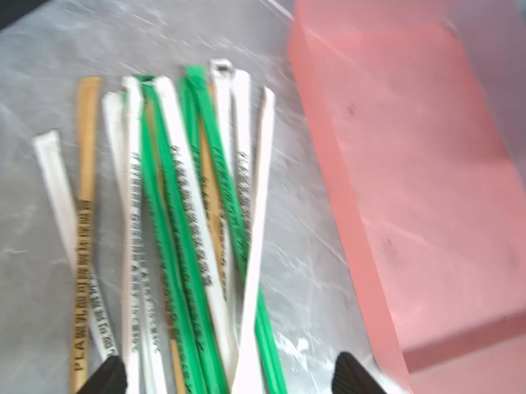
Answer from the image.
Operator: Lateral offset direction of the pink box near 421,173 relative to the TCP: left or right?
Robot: Right
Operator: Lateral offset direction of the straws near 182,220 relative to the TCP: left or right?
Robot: Left
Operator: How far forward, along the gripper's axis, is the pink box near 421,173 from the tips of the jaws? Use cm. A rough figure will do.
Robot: ~16 cm
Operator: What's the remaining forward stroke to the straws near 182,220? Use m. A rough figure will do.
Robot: ~0.11 m
